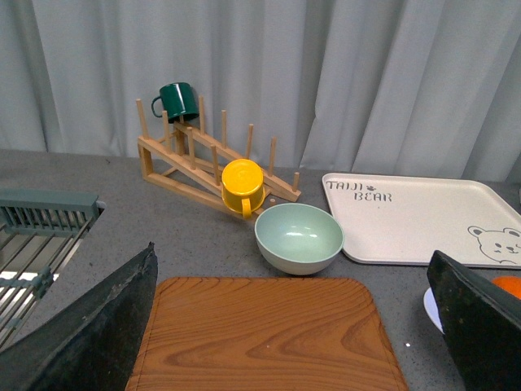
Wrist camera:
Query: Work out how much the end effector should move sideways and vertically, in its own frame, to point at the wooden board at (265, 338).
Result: 3 millimeters left and 274 millimeters down
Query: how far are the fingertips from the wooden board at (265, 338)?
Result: 327 millimeters
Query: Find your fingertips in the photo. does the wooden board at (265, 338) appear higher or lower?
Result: lower
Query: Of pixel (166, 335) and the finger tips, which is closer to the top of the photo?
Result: the finger tips
